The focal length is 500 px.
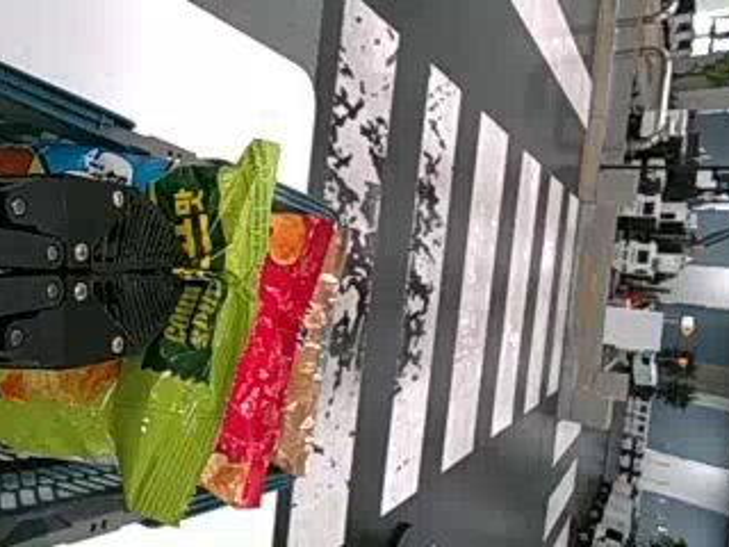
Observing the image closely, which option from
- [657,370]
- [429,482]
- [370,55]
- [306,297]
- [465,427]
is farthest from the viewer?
[657,370]

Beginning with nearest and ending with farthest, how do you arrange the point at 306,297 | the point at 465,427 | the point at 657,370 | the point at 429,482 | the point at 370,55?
the point at 306,297 < the point at 370,55 < the point at 429,482 < the point at 465,427 < the point at 657,370

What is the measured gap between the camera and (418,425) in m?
2.740

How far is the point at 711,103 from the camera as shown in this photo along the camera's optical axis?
1283.7cm

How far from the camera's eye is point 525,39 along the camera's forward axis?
360.8 centimetres

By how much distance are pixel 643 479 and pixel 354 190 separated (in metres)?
14.944

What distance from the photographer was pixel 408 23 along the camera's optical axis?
2.218 metres

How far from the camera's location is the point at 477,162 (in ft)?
10.077

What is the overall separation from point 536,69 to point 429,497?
3.235 meters

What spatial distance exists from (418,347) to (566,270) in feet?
11.690

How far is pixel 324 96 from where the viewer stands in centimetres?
176.5

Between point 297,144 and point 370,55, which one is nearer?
point 297,144

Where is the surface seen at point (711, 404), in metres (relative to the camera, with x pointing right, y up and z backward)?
(8.664, -3.287, -12.864)

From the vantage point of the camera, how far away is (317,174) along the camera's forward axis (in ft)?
5.839

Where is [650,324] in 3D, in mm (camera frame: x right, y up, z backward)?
(4328, -781, -7764)

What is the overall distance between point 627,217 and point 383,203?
7.294 meters

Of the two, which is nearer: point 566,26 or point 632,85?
point 566,26

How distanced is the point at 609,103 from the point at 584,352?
3087 millimetres

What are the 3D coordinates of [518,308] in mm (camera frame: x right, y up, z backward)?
(1251, -290, -4141)

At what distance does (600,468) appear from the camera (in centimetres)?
1085.8

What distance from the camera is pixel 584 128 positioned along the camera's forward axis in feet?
18.619

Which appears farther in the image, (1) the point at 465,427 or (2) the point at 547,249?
(2) the point at 547,249

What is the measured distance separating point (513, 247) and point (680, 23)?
34.776ft
